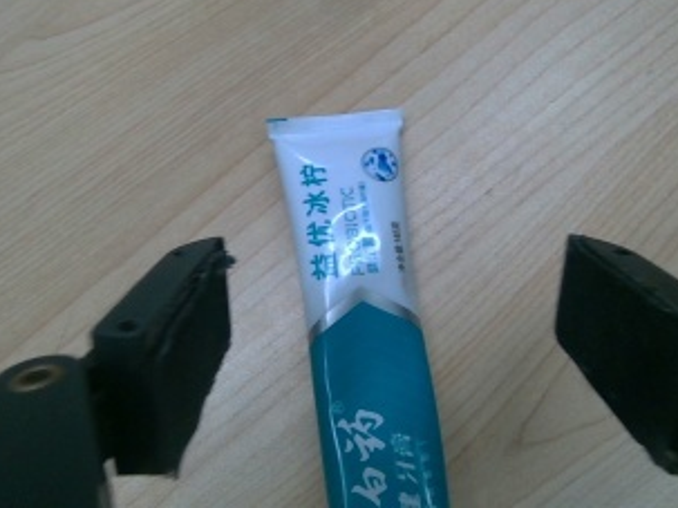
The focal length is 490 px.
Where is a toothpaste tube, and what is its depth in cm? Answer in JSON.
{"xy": [336, 151], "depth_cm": 16.2}
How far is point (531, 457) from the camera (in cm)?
14.9
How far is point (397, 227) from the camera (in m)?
0.155
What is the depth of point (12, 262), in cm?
18.2
